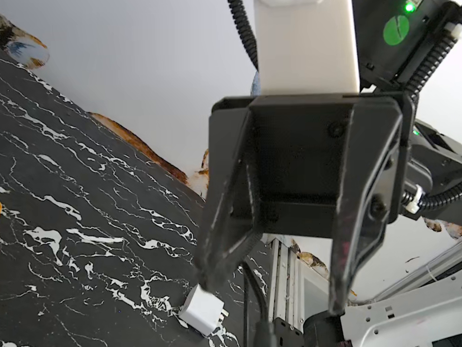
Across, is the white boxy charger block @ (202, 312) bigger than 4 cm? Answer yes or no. Yes
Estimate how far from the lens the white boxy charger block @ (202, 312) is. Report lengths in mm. 450 mm from the camera.
